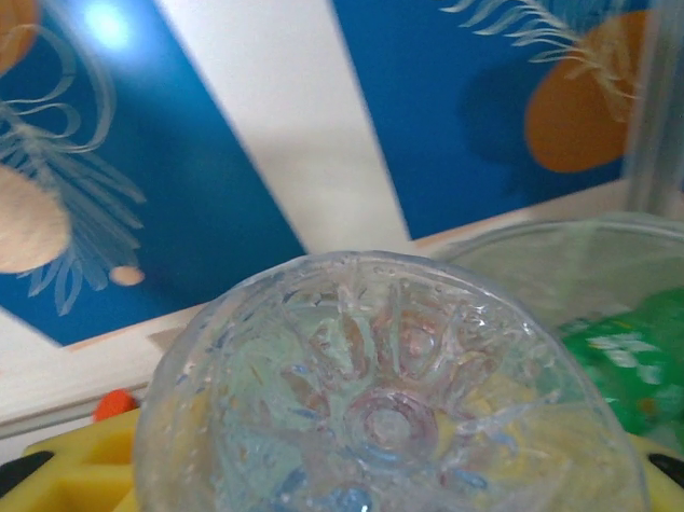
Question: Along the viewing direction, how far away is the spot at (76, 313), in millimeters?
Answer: 576

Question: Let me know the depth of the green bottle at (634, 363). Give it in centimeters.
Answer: 21

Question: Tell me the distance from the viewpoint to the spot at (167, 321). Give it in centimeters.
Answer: 61

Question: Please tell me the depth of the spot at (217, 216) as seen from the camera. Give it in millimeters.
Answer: 477

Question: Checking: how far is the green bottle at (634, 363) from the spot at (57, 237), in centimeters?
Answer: 55

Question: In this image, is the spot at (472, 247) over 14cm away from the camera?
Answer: yep

